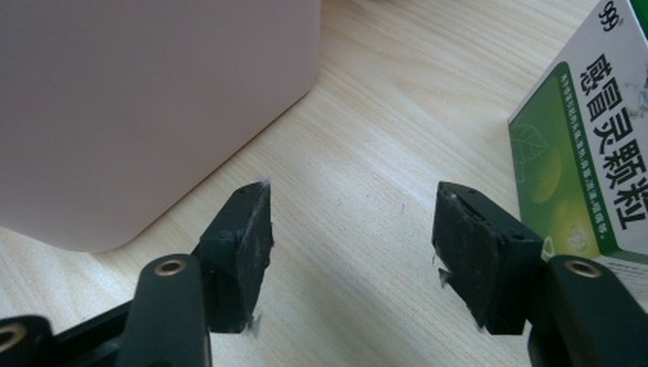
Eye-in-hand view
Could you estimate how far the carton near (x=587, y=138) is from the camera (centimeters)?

Approximately 11.4 cm.

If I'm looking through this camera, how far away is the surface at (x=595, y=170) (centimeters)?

It's 10.9 cm away.

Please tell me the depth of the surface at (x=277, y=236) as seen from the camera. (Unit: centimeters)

The depth is 14.6 cm.

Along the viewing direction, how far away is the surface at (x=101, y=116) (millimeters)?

The camera is 97 mm from the surface at (x=101, y=116).

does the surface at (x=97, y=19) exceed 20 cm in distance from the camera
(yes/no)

No

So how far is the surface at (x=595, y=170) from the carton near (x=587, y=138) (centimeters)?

Approximately 1.3 cm.

